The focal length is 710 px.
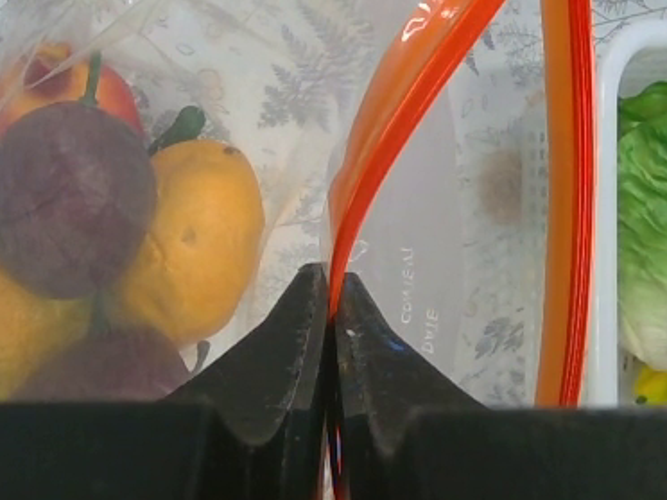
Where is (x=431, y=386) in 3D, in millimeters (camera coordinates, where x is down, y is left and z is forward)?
(16, -12, 85)

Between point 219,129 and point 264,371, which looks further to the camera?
point 219,129

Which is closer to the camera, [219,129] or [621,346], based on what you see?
[219,129]

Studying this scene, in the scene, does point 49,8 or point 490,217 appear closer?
point 49,8

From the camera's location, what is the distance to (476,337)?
43.3cm

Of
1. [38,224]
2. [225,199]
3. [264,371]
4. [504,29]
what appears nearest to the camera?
[264,371]

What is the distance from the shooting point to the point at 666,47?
0.333 m

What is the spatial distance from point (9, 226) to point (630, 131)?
0.983 ft

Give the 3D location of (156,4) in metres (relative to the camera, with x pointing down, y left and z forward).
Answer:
(-0.117, 0.084, 0.326)

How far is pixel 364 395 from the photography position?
0.268ft

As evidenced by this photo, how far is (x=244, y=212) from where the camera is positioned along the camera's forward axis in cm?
28.9

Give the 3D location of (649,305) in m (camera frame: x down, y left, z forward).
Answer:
(0.031, -0.180, 0.400)

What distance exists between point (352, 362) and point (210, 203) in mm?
198

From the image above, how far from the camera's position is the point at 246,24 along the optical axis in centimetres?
34.9

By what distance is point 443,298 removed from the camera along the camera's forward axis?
42.0 cm

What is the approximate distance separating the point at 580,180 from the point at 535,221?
29.5 centimetres

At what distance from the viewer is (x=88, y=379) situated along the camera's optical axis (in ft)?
0.826

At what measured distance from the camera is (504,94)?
0.422 m

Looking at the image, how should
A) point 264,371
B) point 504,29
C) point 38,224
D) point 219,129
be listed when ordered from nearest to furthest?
point 264,371
point 38,224
point 219,129
point 504,29

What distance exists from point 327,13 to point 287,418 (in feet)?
1.070

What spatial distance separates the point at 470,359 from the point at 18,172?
0.937 ft

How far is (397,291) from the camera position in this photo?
405mm

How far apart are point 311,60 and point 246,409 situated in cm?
31.2
